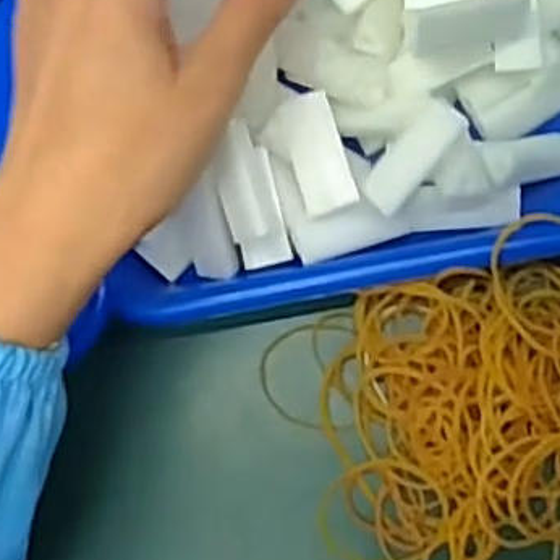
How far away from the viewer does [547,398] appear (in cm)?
33.5

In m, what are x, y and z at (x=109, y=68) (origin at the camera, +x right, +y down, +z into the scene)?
(-0.050, -0.062, 0.271)

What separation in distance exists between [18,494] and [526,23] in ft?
0.763

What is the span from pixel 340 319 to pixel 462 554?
3.85 inches

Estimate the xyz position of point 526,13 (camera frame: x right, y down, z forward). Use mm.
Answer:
(92, -100, 324)

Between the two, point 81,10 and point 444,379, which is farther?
point 444,379

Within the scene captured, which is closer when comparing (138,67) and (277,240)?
(138,67)

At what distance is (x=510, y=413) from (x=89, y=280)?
0.515ft

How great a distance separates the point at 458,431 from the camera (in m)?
0.337

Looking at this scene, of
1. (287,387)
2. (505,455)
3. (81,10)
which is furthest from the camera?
(287,387)

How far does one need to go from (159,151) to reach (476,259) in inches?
5.09

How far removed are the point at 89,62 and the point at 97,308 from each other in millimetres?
110

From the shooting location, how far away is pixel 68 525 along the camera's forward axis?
36.6 cm

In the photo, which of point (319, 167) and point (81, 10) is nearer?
point (81, 10)

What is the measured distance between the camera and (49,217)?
0.894ft

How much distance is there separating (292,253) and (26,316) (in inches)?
4.53

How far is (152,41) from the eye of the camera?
10.80 inches

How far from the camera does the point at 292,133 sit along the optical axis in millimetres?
346

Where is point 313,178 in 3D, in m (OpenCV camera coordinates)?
(0.012, -0.038, 0.340)

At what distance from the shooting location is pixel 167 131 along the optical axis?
0.278 m

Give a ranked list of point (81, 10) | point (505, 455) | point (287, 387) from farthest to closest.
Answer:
point (287, 387) → point (505, 455) → point (81, 10)

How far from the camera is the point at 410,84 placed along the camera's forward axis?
342mm

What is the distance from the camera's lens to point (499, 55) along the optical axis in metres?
0.336
